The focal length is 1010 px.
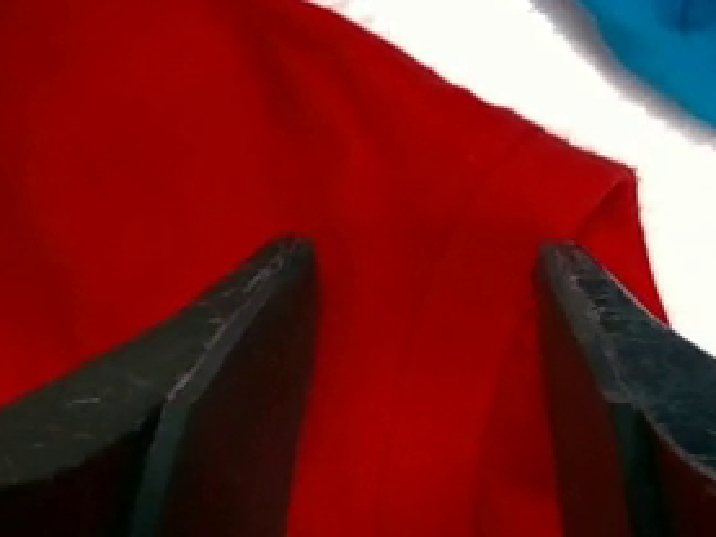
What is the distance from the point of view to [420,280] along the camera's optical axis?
16.6cm

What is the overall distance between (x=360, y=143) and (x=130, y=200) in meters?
0.04

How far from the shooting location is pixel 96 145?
0.17 m

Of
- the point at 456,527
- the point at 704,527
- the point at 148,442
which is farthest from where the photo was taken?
the point at 456,527

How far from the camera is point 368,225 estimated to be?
0.550 ft

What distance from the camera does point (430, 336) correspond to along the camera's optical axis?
0.17m

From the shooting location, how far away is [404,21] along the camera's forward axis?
17.6 centimetres

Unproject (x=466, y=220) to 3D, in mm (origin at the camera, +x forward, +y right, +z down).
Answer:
(165, 18, -8)

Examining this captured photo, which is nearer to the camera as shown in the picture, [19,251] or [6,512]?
[6,512]

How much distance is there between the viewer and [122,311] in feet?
0.55

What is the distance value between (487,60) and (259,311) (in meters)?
0.08

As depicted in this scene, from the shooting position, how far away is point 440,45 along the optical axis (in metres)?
0.17

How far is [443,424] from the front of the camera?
162mm

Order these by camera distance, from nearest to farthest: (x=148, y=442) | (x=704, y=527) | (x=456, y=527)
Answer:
(x=704, y=527), (x=148, y=442), (x=456, y=527)

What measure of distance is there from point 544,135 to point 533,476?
0.181ft

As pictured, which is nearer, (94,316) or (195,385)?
(195,385)

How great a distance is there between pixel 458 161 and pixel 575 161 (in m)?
0.02

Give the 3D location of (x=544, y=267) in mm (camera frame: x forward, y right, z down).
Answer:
(134, 25, 0)

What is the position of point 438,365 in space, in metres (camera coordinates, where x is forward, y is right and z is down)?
(0.164, 0.013, 0.015)

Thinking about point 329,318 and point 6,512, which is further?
point 329,318

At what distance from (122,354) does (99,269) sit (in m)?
0.07

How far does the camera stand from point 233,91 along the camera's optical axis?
0.17 metres

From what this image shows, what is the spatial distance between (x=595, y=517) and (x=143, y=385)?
0.134 ft
